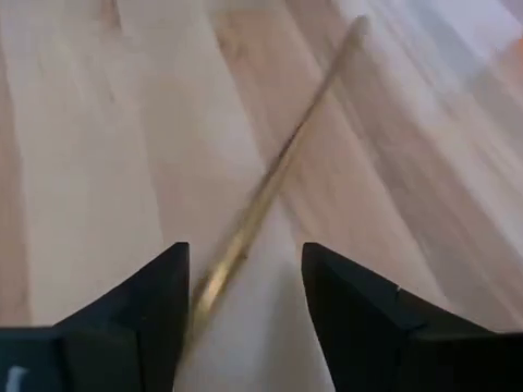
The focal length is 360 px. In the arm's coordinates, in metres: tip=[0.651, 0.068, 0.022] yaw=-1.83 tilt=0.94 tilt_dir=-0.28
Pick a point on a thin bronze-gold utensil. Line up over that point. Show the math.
Thin bronze-gold utensil: pixel (289, 161)
Going straight down, the gripper lands at: (245, 271)
Gap right in the image ≈ 0.019 m
Gap up in the image ≈ 0.045 m
Image right, in the arm's axes = (cos(yaw), sin(yaw)) = (cos(-1.83), sin(-1.83)) = (-0.256, -0.967)
Image up, in the arm's axes = (-sin(yaw), cos(yaw)) = (0.967, -0.256)
Move = gap right × image right + gap up × image up = 0.019 × (-0.256, -0.967) + 0.045 × (0.967, -0.256) = (0.039, -0.030) m
Goal = tip + move = (0.651, 0.068) + (0.039, -0.030) = (0.690, 0.038) m
Length of the move = √(0.039² + (-0.030)²) = 0.049 m
Lined up before moving (within 0.02 m)? 0.049 ≥ 0.02, so no
